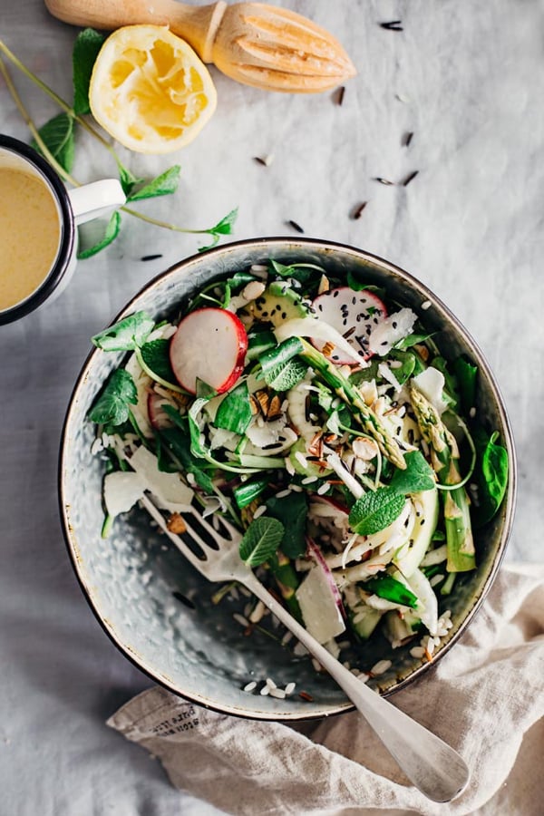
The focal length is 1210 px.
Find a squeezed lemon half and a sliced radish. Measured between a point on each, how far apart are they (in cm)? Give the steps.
Squeezed lemon half: at (150, 90), depth ~ 58.1 cm
Sliced radish: at (208, 349), depth ~ 54.5 cm
Offset in the image plane ~ 13.0 cm
Depth offset = 58.1 - 54.5 = 3.6 cm
Straight-line distance = sqrt(offset in the image plane**2 + depth offset**2) = sqrt(13.0**2 + 3.6**2) = 13.5 cm
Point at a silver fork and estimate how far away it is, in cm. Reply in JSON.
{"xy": [375, 708], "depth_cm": 53.8}
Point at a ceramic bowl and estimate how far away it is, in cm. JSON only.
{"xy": [160, 571], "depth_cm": 59.3}
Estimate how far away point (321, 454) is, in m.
0.544
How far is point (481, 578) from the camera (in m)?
0.541
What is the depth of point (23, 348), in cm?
60.0
